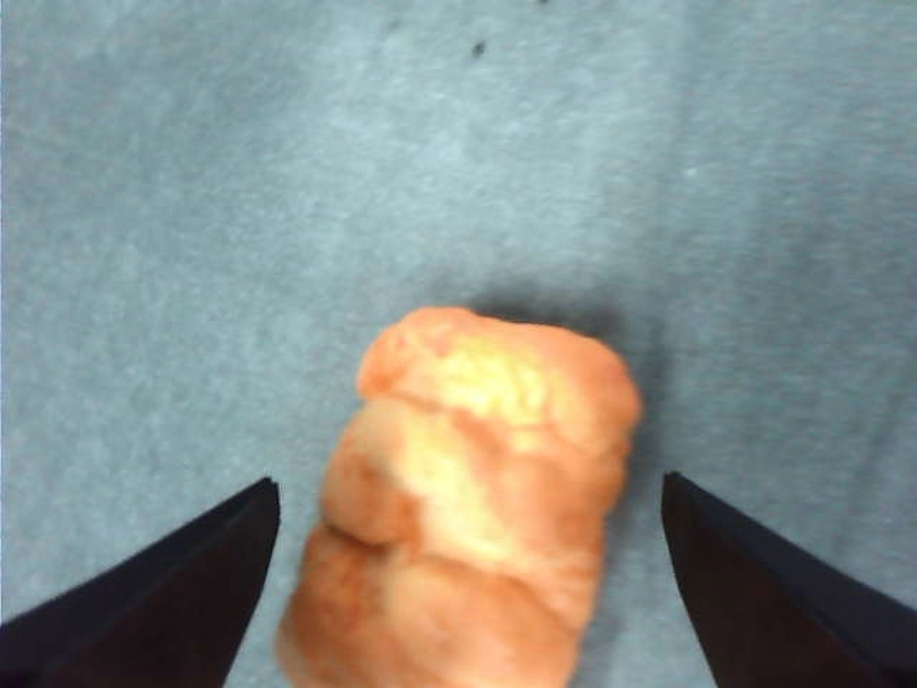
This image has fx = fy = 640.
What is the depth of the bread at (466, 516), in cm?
11.9
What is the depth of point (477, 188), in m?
0.164
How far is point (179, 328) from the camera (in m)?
0.163
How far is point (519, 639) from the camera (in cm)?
10.6
